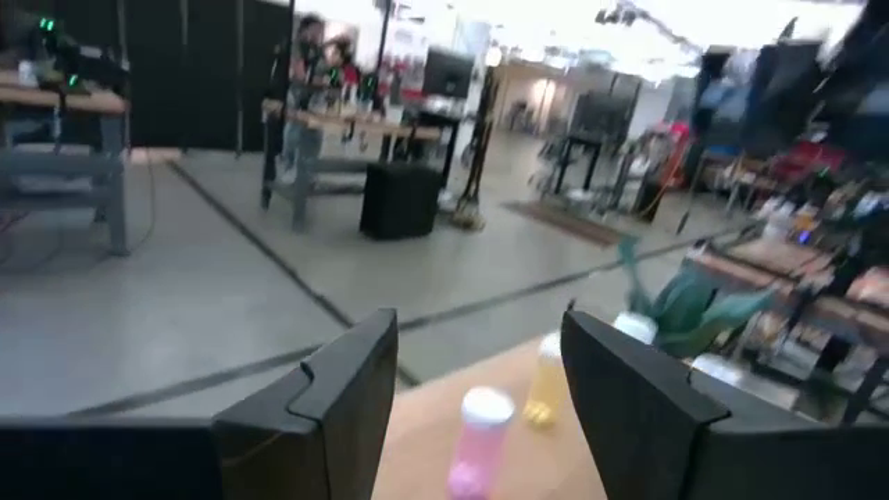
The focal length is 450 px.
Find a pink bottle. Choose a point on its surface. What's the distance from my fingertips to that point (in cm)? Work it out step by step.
Where the fingertips would meet: at (489, 332), depth ≈ 11.0 cm
Pink bottle: at (489, 407), depth ≈ 23.6 cm
Forward = object depth - fingertip depth = 23.6 - 11.0 = 12.6 cm
Right of the fingertips ≈ 1.2 cm
Down from the fingertips ≈ 6.2 cm
Straight-line distance = √(forward² + right² + down²) = √(12.6² + 1.2² + 6.2²) = 14.1 cm
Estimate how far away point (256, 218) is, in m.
3.46
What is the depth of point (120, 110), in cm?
223.2
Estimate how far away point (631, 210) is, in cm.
595.6
